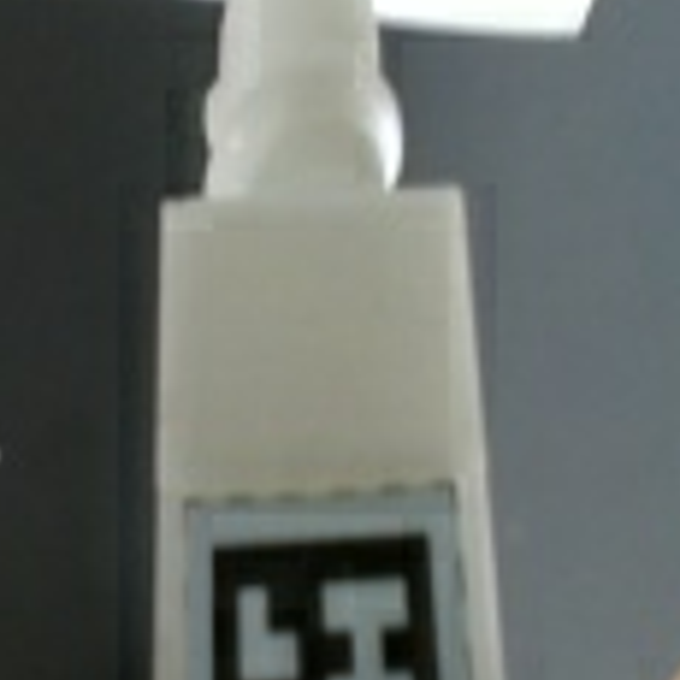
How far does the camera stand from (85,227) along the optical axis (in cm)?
23.5

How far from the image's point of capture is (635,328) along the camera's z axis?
0.276 m

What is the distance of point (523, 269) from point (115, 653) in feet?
0.576

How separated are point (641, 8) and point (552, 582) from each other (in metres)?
0.154

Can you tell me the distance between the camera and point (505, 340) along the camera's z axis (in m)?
0.273

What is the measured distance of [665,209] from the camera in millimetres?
254

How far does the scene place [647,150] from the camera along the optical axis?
0.243 metres

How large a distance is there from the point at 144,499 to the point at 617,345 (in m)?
0.147

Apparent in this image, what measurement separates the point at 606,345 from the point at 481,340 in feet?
0.122

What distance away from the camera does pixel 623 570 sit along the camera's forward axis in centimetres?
34.4

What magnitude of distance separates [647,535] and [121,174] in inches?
7.94

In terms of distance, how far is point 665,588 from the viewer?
0.355 meters

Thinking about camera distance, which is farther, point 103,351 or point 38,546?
point 38,546

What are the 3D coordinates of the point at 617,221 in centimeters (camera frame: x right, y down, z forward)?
(7.3, -1.7, 25.4)

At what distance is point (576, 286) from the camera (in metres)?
0.265

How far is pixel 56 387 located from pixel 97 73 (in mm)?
72

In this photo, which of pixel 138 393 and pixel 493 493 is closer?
pixel 138 393

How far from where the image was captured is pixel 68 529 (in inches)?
11.82

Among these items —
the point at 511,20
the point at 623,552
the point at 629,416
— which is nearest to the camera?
the point at 511,20

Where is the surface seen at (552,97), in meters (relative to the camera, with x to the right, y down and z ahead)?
(0.051, -0.033, 0.231)

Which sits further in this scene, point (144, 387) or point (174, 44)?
point (144, 387)

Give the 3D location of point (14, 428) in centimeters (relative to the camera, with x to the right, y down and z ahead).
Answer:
(-9.7, 1.5, 27.2)

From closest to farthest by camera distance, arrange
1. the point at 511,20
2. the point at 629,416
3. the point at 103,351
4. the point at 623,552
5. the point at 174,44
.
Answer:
the point at 511,20 → the point at 174,44 → the point at 103,351 → the point at 629,416 → the point at 623,552
